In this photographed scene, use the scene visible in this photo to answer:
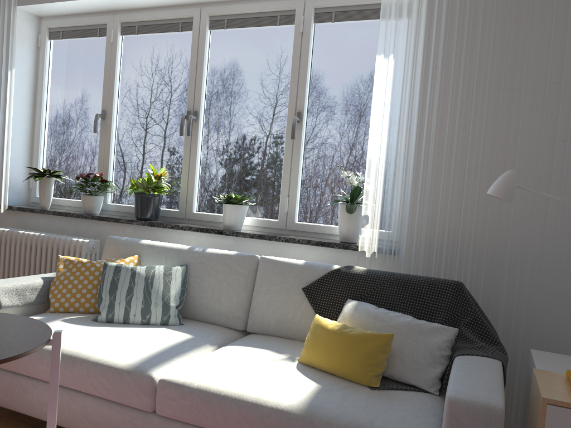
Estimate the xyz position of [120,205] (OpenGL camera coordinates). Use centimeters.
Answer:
(-122, 12, -365)

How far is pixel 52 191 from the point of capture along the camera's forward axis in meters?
3.71

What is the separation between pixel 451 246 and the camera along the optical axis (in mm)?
2483

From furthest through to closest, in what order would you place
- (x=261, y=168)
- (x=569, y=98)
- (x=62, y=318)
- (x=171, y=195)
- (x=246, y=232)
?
1. (x=171, y=195)
2. (x=261, y=168)
3. (x=246, y=232)
4. (x=62, y=318)
5. (x=569, y=98)

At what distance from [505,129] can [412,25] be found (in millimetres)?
713

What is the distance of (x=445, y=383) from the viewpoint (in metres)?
1.92

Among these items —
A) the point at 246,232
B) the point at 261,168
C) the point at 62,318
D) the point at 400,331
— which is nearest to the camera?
the point at 400,331

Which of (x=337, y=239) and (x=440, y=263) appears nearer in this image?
(x=440, y=263)

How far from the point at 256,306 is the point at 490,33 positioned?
1781 millimetres

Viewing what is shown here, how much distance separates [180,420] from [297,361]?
53 cm

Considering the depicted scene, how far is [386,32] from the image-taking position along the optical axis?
2599 mm

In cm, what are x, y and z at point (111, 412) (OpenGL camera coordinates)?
(-69, -76, -198)

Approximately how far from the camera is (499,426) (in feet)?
4.74

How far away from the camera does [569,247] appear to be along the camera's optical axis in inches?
90.2

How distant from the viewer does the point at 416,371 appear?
6.35 feet

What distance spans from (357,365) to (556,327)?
3.52 feet

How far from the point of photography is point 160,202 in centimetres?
338

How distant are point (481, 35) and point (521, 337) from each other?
1.49 metres

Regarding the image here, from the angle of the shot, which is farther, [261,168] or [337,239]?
[261,168]

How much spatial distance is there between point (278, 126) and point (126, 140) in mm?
1227

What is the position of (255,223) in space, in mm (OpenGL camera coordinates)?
(-195, -4, -3234)

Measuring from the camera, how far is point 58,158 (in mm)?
3935

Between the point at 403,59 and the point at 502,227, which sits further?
the point at 403,59
